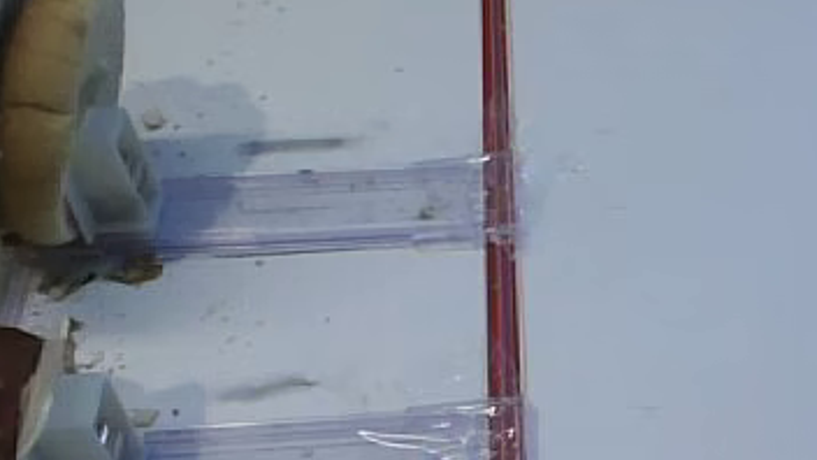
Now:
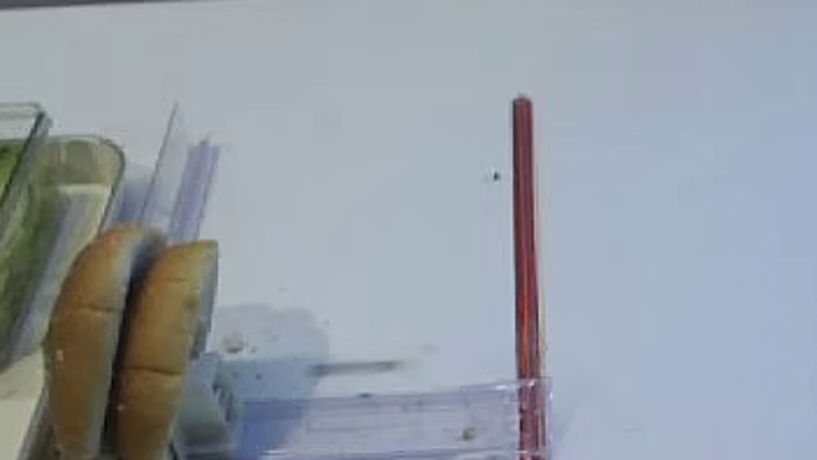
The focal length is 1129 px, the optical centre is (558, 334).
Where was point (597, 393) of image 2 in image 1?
[576, 170]
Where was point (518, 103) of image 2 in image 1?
out of view
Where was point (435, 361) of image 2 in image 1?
[388, 137]
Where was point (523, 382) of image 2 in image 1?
[489, 156]
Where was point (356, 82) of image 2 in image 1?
out of view
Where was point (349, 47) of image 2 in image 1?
out of view
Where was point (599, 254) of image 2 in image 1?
[579, 23]
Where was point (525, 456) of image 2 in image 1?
[492, 235]
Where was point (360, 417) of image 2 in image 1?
[300, 196]
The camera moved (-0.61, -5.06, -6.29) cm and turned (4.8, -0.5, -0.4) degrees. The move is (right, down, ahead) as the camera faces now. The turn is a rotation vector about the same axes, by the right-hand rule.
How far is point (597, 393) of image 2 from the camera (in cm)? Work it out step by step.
In image 1: (576, 170)
Lens distortion: small
With the camera's turn undone = (576, 170) rotated by (-4.8, 0.5, 0.4) degrees = (586, 266)
Disparity in y = 266 - 393 = -127 px
Pixels from centre = 266 - 334 = -68 px
Depth = (focal length * move down - pixels from centre * move ahead) / disparity = (1129 * (-5.06) - (-68) * (-6.29)) / (-127) = (-5712.74 - 427.72) / (-127) = -6140.46 / (-127) = 48.4 cm
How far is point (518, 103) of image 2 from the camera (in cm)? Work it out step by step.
In image 1: out of view, so can't triangulate
Depth: about 62.4 cm
